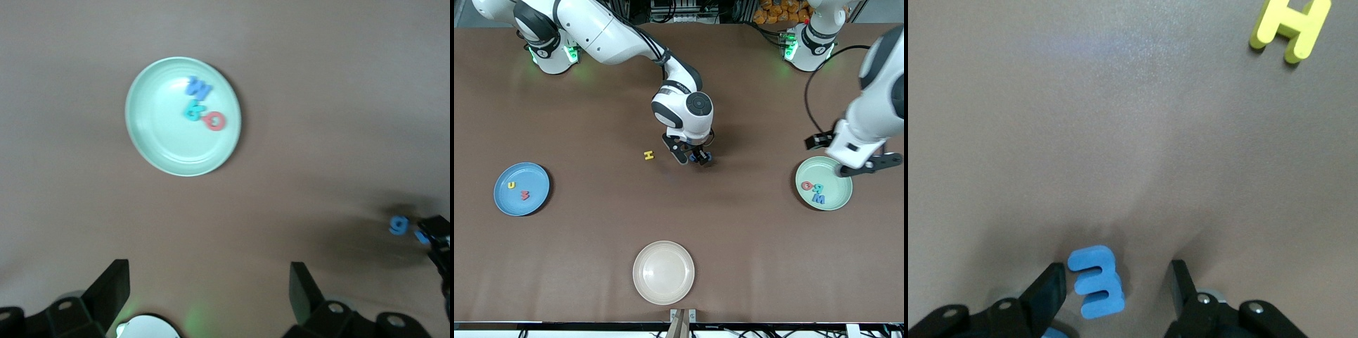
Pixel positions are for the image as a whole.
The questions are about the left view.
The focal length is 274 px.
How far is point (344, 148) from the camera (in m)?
0.45
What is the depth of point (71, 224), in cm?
61.3
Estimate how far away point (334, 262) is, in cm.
51.6
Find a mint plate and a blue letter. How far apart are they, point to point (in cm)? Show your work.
Mint plate: pixel (162, 127), depth ≈ 49.0 cm
Blue letter: pixel (398, 225), depth ≈ 46.7 cm
Difference in the image plane ≈ 44.9 cm
Depth difference = 49.0 - 46.7 = 2.3 cm
Distance = sqrt(difference in the image plane^2 + depth difference^2) = sqrt(44.9^2 + 2.3^2) = 45.0 cm
